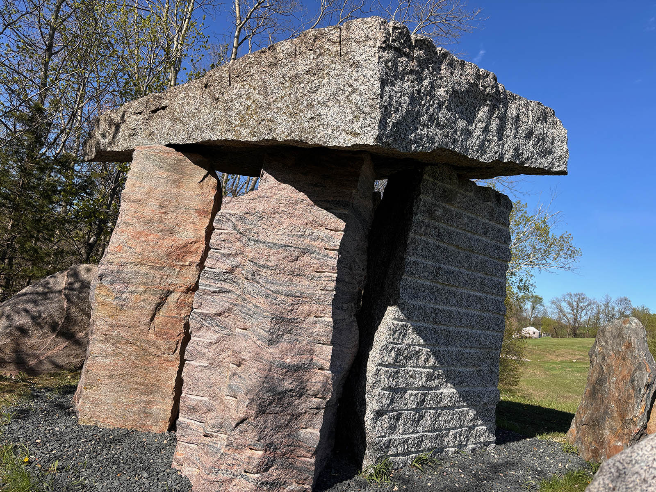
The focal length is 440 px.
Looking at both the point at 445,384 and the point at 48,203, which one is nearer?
the point at 445,384

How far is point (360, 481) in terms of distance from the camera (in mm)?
3273

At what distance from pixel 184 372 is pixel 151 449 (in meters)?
0.77

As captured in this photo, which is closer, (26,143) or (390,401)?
(390,401)

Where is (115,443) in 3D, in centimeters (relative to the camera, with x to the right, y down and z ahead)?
(-173, 161, 357)

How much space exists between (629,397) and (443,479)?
2.01 m

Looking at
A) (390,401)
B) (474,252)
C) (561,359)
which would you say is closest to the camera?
(390,401)

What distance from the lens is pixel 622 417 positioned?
159 inches

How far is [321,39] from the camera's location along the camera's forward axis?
295cm

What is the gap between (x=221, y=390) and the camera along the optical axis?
3.21 m

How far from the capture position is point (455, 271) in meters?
4.00

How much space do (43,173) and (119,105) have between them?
3048 mm

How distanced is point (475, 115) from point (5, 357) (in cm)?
590

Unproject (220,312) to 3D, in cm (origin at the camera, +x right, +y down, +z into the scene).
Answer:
(-81, 50, 331)

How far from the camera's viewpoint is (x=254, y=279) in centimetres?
318

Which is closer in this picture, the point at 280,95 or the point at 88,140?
the point at 280,95

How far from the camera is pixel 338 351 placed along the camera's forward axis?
322 cm

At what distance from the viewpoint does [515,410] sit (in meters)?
6.50

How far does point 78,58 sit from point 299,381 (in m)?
7.47

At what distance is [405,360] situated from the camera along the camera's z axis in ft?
11.8

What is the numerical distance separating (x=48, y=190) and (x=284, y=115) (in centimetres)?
617

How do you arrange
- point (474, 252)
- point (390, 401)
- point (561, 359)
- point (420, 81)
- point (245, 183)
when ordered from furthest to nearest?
point (561, 359) → point (245, 183) → point (474, 252) → point (390, 401) → point (420, 81)

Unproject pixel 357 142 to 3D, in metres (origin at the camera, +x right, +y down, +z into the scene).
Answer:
(0.19, -0.66, 2.79)
